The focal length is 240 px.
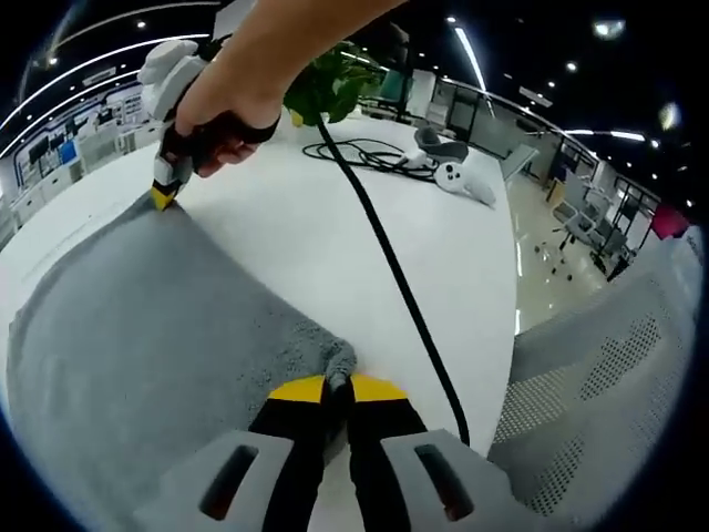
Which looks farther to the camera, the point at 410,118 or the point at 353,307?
the point at 410,118

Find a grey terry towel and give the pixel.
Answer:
(144, 331)

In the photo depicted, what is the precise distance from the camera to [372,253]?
0.231 meters

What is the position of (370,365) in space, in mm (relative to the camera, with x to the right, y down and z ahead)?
(16, 62, 144)

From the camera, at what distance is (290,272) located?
197mm

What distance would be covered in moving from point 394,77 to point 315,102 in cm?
139.2

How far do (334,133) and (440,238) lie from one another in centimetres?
59.5

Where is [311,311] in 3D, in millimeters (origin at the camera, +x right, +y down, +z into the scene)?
(-25, 31, 170)

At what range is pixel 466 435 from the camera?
0.109 meters

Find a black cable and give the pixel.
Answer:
[393,266]

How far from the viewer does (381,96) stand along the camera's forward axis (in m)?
1.392

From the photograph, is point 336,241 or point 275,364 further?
point 336,241

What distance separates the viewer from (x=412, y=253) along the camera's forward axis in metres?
0.241

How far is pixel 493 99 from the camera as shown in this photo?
3.687 m

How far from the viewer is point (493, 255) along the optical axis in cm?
26.8

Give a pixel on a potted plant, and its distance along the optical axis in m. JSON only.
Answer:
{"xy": [332, 83], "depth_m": 0.406}

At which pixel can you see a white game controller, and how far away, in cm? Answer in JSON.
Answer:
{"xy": [463, 181], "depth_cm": 38.6}

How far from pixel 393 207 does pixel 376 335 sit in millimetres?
206

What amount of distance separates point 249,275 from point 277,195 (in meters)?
0.164

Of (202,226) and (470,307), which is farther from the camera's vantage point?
(202,226)

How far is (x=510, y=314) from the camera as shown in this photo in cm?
19.3
